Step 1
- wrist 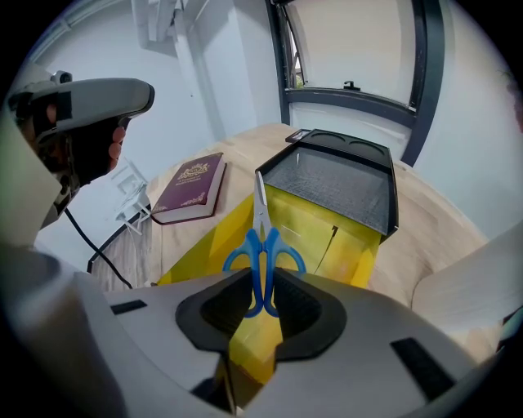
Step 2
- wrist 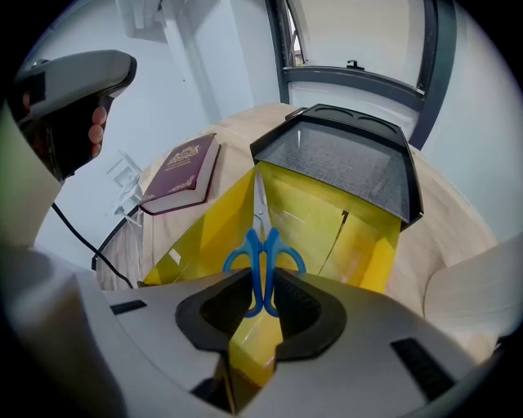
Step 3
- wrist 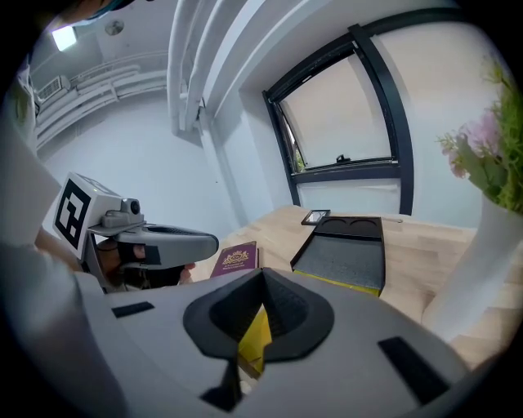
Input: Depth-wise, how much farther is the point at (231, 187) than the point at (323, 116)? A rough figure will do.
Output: 33 in
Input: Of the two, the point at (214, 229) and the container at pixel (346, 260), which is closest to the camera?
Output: The container at pixel (346, 260)
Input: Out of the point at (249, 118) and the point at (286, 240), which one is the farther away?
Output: The point at (249, 118)
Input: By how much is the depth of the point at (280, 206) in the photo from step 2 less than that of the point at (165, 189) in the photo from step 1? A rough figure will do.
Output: 4 in
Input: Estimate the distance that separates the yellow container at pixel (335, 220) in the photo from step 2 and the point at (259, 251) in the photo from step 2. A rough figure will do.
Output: 4 in
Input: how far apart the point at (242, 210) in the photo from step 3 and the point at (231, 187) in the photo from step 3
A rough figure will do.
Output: 14 in
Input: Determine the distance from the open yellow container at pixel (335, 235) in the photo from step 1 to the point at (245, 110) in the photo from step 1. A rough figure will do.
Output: 40 in
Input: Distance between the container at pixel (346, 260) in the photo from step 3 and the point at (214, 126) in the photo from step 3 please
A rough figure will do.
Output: 75 in
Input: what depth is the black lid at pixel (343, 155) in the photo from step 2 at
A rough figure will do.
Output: 5 in
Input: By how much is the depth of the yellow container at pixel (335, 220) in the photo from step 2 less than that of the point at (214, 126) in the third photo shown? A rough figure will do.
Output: 51 in
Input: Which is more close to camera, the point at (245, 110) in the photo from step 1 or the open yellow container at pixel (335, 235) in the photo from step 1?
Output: The open yellow container at pixel (335, 235) in the photo from step 1
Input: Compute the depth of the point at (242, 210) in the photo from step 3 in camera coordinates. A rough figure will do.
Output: 68 in
